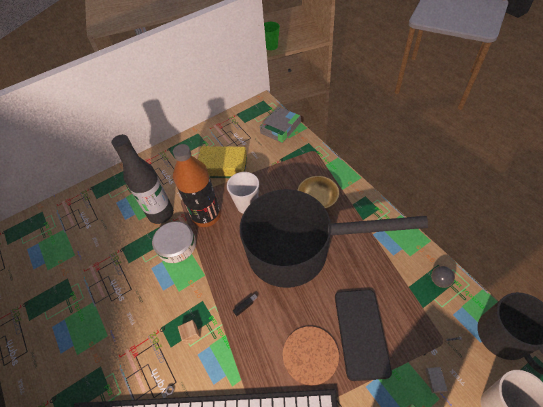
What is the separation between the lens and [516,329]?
25.76 inches

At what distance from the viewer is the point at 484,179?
1.941m

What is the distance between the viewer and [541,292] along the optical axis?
158.7cm

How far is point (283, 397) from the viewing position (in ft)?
2.003

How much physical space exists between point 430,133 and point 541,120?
0.632 meters

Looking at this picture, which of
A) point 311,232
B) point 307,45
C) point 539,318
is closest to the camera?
point 539,318

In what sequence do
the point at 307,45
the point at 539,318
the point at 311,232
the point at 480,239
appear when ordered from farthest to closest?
the point at 480,239
the point at 307,45
the point at 311,232
the point at 539,318

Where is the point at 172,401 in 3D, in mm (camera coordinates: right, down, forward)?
(-163, 325, 618)

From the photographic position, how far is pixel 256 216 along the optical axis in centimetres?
77.4

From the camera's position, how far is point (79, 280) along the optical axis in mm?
773

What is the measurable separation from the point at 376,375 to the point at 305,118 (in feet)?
4.909

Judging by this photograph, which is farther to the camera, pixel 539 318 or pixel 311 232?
pixel 311 232

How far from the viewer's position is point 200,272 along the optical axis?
2.508 feet

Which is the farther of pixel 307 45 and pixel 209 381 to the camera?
pixel 307 45

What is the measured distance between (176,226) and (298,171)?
1.013 feet

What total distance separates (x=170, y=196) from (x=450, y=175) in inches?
63.10

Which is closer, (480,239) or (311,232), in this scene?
(311,232)

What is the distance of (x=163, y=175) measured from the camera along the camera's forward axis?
3.022 ft

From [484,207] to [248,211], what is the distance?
155.3 cm

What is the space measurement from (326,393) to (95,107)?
731 millimetres

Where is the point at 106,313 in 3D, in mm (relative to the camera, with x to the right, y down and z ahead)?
(-317, 213, 728)

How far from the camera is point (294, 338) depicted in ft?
2.204

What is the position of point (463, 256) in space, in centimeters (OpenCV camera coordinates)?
(86.8, 24.0, 170.4)
